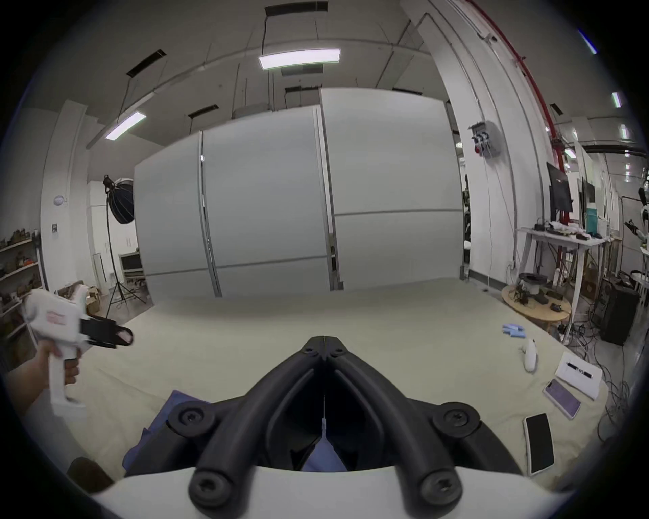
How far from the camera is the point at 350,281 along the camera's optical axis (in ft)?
5.09

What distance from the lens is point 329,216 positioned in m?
1.44

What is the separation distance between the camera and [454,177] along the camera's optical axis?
4.538 ft

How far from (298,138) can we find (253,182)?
498 millimetres

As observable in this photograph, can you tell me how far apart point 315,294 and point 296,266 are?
489 mm

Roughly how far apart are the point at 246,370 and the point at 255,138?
1.59 metres

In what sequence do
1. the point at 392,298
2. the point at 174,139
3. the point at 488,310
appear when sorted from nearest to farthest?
the point at 488,310
the point at 392,298
the point at 174,139

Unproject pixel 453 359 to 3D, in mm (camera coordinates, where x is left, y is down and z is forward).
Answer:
(-389, 300, 443)

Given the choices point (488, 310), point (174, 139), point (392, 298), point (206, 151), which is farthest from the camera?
point (174, 139)

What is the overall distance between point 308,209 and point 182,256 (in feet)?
4.13

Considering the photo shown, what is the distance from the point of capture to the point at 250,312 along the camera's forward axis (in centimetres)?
92.1

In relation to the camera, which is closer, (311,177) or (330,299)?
(330,299)

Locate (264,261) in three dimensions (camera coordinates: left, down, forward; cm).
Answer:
(49.2, 1.1, 152.1)

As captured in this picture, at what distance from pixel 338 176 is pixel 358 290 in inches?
34.09

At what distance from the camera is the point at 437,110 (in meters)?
1.24

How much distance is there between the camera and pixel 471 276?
6.641ft

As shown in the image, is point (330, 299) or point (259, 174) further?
point (259, 174)

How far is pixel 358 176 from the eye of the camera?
137.4 centimetres

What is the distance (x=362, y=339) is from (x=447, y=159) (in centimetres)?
168.8

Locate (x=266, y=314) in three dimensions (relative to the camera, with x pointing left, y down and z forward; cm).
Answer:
(28.4, 26.7, 88.7)

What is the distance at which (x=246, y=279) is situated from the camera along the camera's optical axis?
5.089ft

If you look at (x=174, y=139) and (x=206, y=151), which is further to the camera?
(x=174, y=139)

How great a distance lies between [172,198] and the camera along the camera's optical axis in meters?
1.37
